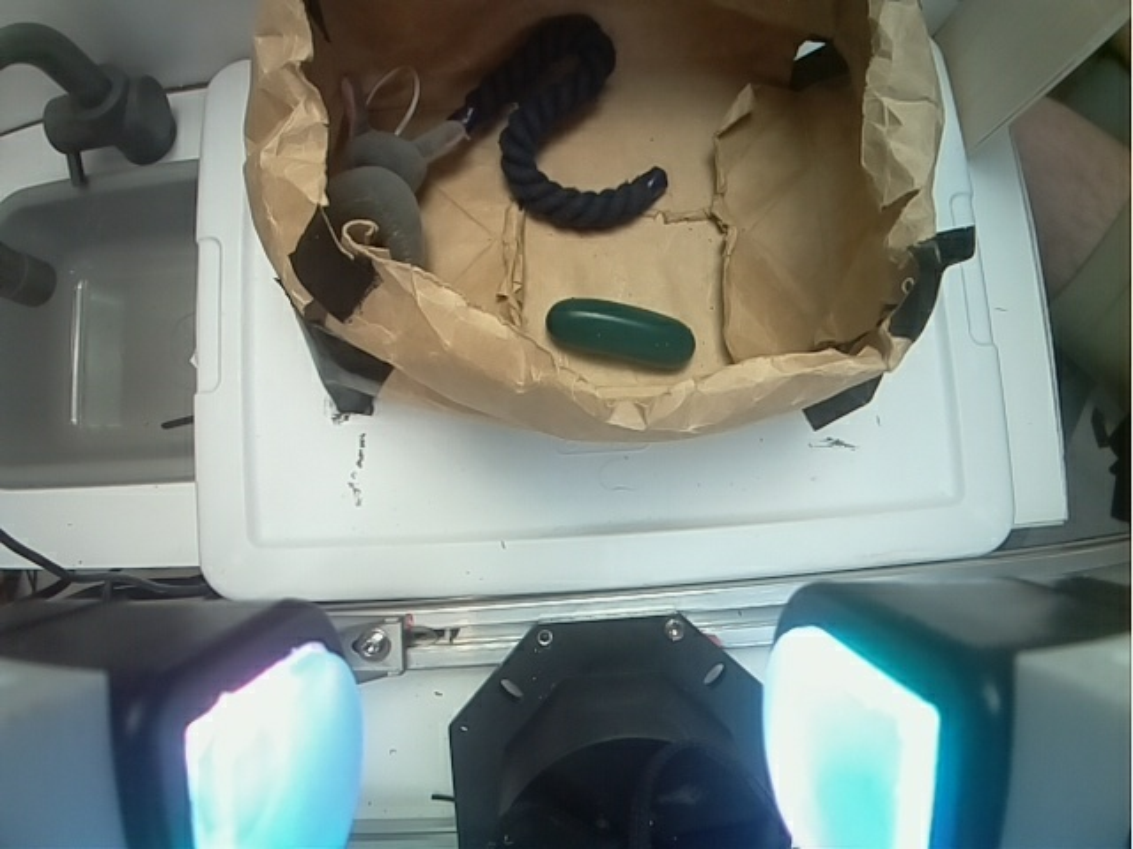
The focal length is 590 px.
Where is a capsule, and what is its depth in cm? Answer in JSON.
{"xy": [620, 333], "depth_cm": 27.5}
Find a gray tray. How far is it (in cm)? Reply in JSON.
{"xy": [91, 336], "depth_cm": 30.7}
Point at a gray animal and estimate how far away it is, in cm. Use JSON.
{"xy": [377, 193], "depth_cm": 25.9}
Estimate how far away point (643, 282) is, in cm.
29.6
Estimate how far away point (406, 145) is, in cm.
27.3
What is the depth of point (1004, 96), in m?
0.260
